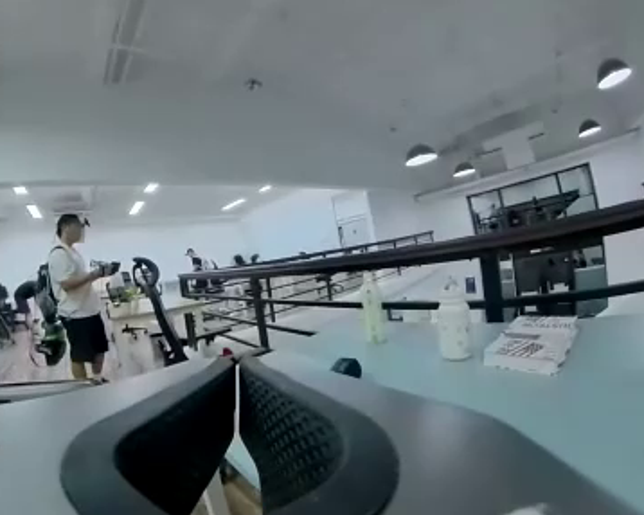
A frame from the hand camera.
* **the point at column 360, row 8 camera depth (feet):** 8
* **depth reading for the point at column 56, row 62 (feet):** 5
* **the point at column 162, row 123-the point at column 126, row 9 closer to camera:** point at column 126, row 9
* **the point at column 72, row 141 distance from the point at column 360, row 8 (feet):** 12
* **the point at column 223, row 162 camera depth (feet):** 11
